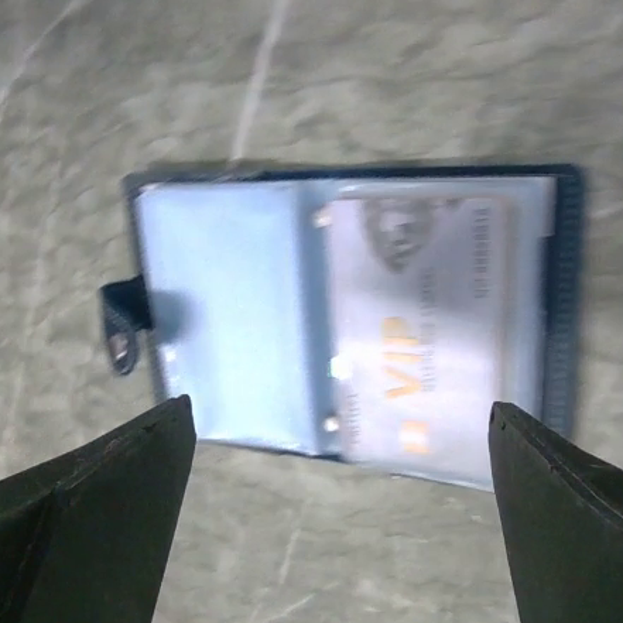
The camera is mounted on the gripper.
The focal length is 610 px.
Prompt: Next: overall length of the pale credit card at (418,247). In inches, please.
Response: 3.5in

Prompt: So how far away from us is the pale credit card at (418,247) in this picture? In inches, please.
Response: 7.1in

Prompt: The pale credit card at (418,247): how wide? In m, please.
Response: 0.054m

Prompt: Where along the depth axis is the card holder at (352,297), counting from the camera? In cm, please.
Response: 19.3cm

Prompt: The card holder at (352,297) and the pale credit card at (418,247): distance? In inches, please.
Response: 1.1in

